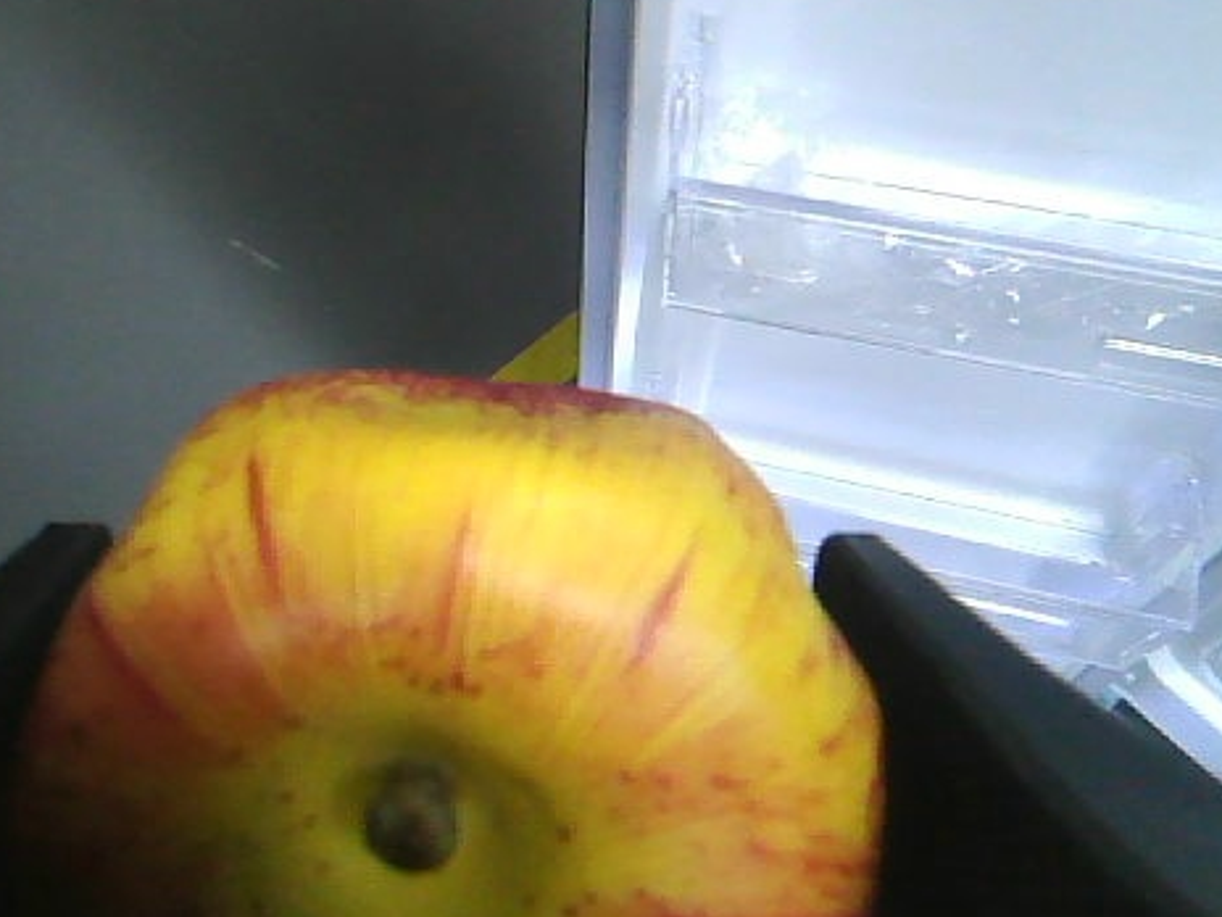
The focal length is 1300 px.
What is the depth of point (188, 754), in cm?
8.8
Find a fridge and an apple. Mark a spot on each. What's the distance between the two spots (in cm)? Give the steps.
Fridge: at (954, 3), depth ≈ 44.9 cm
Apple: at (446, 675), depth ≈ 8.7 cm
Offset in the image plane ≈ 20.5 cm
Depth offset = 44.9 - 8.7 = 36.2 cm
Total distance = sqrt(offset in the image plane^2 + depth offset^2) = sqrt(20.5^2 + 36.2^2) = 41.6 cm
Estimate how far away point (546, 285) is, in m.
1.323
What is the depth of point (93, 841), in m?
0.089
